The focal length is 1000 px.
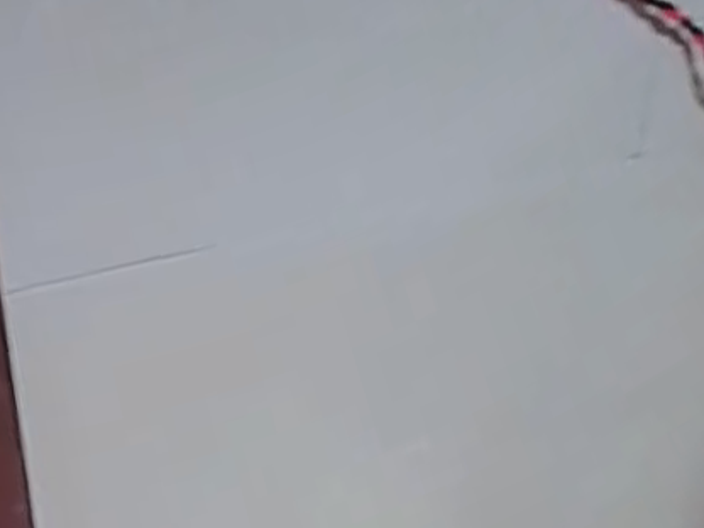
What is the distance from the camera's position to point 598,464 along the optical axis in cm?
60.5

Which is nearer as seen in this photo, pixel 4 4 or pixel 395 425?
pixel 4 4

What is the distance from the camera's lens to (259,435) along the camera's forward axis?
47.0 cm

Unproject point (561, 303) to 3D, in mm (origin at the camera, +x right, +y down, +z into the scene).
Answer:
(109, 21, 517)

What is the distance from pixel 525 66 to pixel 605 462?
286 mm

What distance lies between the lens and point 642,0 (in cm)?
43.5

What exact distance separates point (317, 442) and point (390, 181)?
145mm

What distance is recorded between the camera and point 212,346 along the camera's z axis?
41.6 centimetres

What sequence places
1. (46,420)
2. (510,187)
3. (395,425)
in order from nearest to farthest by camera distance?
1. (46,420)
2. (510,187)
3. (395,425)

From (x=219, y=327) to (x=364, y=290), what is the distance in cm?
7.3

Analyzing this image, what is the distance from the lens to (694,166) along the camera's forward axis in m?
0.51

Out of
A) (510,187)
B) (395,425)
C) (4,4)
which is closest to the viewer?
(4,4)

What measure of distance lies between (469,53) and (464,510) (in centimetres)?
27.2

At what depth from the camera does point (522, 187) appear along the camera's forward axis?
462mm

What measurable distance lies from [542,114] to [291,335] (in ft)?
0.49

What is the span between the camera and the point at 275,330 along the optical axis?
0.43 metres

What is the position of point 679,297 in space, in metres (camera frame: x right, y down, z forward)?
(0.183, 0.018, 0.553)

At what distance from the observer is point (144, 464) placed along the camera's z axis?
1.485 feet

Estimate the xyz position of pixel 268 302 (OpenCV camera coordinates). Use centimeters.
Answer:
(-3.5, 1.6, 41.7)

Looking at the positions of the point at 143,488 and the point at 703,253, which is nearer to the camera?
the point at 143,488

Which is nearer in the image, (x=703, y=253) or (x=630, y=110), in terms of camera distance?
(x=630, y=110)

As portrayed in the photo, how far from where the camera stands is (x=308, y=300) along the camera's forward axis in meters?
0.43

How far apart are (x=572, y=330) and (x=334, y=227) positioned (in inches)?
6.85
